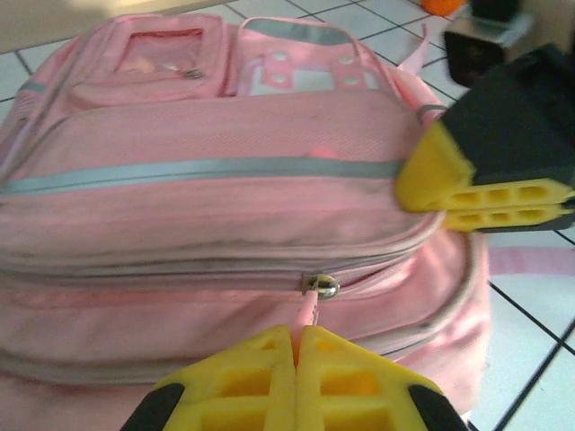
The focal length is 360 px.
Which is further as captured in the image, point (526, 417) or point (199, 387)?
point (526, 417)

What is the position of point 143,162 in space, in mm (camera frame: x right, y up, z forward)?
(-72, 28, 180)

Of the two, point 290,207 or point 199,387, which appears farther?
point 290,207

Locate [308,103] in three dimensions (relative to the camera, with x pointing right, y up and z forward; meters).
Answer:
(0.014, 0.071, 0.222)

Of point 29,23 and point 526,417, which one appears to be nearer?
point 526,417

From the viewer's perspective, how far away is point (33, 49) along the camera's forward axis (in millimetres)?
437

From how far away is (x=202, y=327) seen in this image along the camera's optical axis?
0.444 feet

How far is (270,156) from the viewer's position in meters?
0.184

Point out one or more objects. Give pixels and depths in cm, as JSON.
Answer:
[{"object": "metal slider", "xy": [321, 286], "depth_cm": 13.8}]

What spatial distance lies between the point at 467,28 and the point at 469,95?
0.064m

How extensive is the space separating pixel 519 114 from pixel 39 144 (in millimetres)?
240

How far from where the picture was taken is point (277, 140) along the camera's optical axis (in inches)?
7.63

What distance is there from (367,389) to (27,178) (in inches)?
7.26

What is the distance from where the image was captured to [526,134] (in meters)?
0.132

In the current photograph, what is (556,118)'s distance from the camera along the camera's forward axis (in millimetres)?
133

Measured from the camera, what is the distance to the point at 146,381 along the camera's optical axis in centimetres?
12.7

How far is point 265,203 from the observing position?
6.33 inches

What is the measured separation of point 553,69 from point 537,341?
199 millimetres
